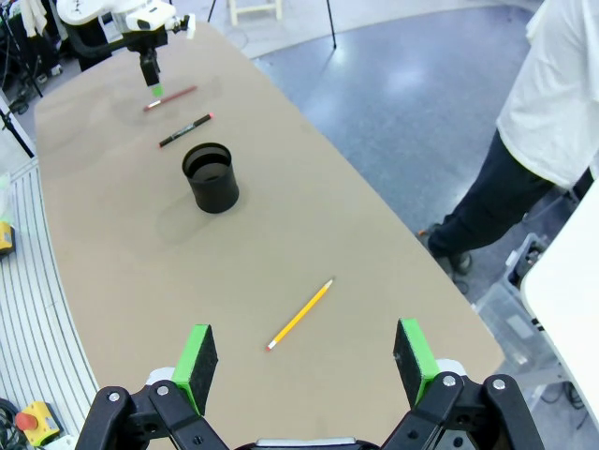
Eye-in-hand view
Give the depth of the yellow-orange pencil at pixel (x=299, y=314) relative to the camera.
51.6 centimeters

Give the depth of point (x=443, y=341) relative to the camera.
50.4 centimeters

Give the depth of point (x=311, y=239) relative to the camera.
58.0 centimeters

